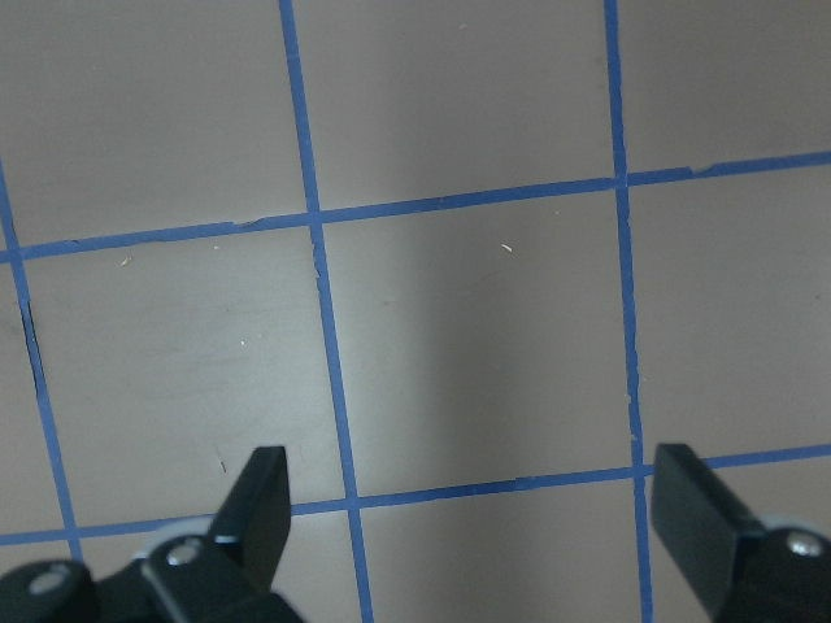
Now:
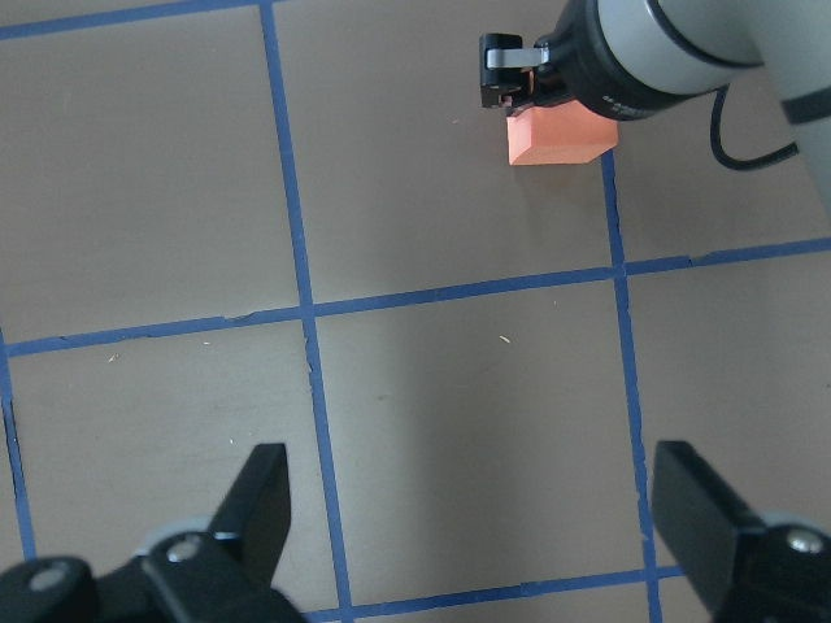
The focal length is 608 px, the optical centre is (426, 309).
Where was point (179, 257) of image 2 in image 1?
[188, 162]
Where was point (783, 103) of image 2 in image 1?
moved
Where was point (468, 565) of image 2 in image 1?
[467, 461]
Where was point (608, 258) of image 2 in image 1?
[611, 169]
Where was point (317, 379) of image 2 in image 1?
[324, 284]
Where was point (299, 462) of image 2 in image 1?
[308, 363]
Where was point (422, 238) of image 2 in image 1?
[428, 145]
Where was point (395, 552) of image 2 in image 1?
[398, 448]
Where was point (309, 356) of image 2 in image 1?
[317, 262]
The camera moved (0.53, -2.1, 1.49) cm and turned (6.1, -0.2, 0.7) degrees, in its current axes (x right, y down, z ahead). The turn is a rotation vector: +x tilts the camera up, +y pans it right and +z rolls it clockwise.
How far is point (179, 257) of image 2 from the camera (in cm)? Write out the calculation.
Same point in image 1: (188, 162)
Lens distortion: small
Without the rotation = (188, 162) rotated by (-6.1, 0.2, -0.7) degrees = (194, 232)
Disparity in y = 232 - 257 = -25 px
Pixels from centre = 232 - 309 = -77 px
Depth = (focal length * move down - pixels from centre * move ahead) / disparity = (608 * (-2.1) - (-77) * 1.49) / (-25) = (-1276.8 - (-114.73)) / (-25) = -1162.07 / (-25) = 46.5 cm
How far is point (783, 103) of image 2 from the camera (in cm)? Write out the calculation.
Same point in image 1: it moved, so can't triangulate
Estimated depth ≈ 17.0 cm
